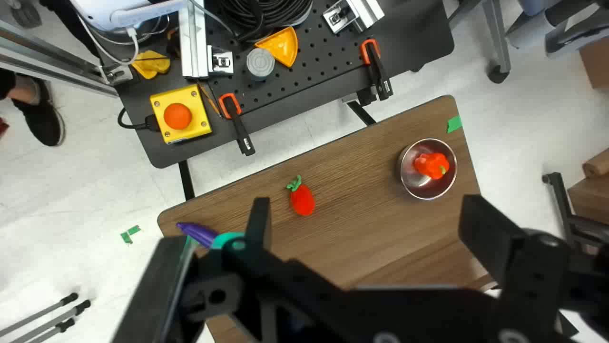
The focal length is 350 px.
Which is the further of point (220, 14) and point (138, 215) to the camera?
point (138, 215)

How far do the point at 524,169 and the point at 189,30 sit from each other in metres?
1.736

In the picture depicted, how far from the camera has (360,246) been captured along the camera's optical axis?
70.5 centimetres

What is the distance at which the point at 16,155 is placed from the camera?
1260 mm

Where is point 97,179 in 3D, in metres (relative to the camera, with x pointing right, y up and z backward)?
(-0.784, -0.026, -1.319)

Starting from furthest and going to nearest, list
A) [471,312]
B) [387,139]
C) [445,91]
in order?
[445,91] → [387,139] → [471,312]

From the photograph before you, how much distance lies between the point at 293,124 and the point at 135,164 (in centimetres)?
63.0

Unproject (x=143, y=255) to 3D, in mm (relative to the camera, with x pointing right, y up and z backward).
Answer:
(-644, -328, -1387)

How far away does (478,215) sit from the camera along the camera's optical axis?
14.6 centimetres

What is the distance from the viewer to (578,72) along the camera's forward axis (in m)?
1.700

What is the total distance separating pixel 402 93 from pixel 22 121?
1.473 metres

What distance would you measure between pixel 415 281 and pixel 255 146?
2.787 feet

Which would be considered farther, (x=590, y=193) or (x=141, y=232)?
(x=590, y=193)

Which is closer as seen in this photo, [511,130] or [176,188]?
[176,188]

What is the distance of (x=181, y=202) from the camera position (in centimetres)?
138.0

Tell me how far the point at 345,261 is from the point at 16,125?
4.219 ft

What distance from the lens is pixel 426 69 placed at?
1.542 m

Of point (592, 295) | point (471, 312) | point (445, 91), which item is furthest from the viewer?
point (445, 91)

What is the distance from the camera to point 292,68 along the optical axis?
0.609 meters

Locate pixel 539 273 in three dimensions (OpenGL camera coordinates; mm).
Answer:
(63, -27, -94)

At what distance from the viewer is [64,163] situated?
50.82 inches

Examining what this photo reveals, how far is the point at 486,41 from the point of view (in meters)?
1.584

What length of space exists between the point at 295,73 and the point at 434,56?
27.3cm
